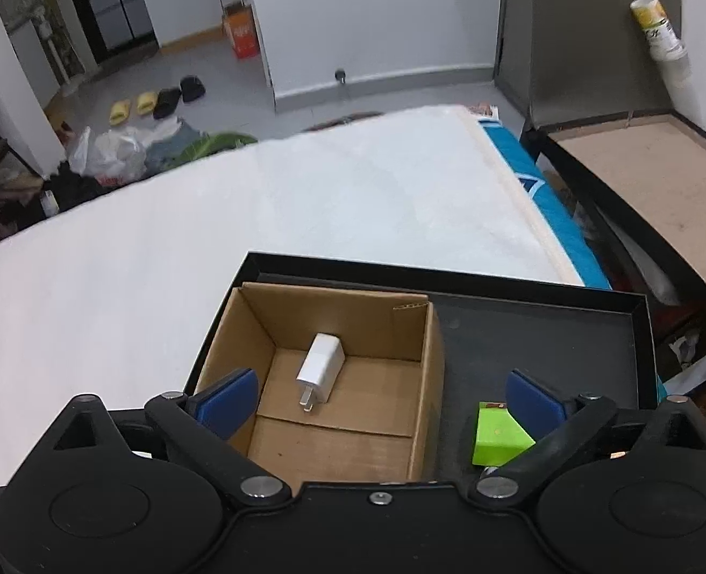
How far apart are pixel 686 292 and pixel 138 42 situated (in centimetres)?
360.2

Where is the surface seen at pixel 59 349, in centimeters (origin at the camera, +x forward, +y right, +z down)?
(42.6, -39.2, 8.5)

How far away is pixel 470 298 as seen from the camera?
0.389 metres

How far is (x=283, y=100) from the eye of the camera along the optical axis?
1.480 m

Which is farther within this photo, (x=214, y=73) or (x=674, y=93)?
(x=214, y=73)

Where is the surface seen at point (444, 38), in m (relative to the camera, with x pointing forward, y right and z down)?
(1.354, 0.352, -0.995)

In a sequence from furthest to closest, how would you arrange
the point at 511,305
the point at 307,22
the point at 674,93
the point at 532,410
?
1. the point at 307,22
2. the point at 674,93
3. the point at 511,305
4. the point at 532,410

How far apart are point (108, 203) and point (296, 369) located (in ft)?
1.546

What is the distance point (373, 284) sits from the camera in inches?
16.25

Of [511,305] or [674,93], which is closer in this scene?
[511,305]

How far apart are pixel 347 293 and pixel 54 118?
2.416m

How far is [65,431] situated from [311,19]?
5.054 feet

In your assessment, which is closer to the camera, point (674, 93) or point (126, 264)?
point (126, 264)

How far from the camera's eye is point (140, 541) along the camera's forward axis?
0.041 m

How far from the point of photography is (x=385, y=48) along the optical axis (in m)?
1.368

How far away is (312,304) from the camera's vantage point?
1.020 feet

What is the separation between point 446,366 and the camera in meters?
0.356

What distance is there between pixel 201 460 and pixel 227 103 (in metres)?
1.864

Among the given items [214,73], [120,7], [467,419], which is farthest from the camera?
[120,7]

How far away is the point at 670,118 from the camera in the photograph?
0.585 metres

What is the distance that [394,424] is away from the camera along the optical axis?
0.322 meters

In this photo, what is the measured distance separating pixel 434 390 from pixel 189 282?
32.7cm

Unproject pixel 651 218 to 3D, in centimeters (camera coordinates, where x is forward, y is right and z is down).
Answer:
(43.8, 41.2, -9.3)
